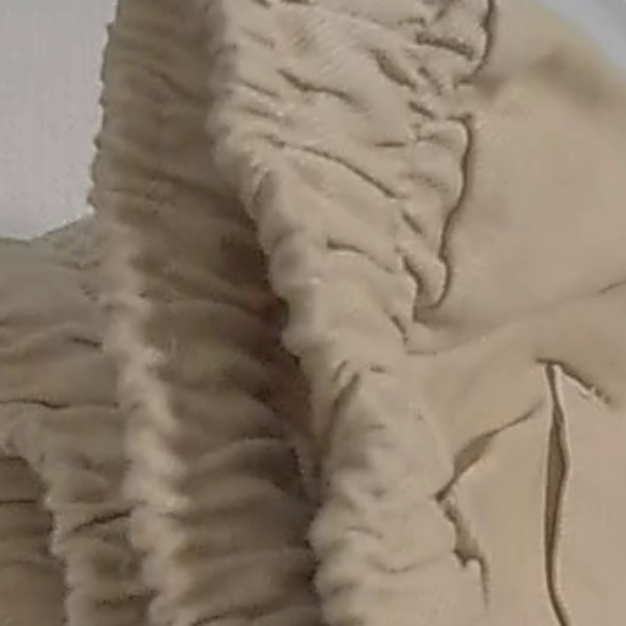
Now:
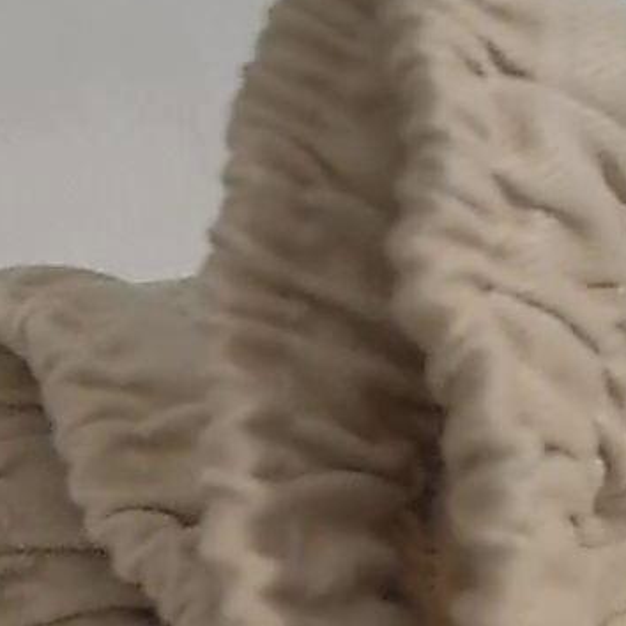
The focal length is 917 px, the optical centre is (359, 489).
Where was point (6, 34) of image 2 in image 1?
out of view
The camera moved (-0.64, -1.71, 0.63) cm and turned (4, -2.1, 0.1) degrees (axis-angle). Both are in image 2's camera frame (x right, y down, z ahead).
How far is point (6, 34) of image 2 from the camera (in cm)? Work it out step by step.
In image 1: out of view, so can't triangulate
Depth by eye ~ 17.0 cm
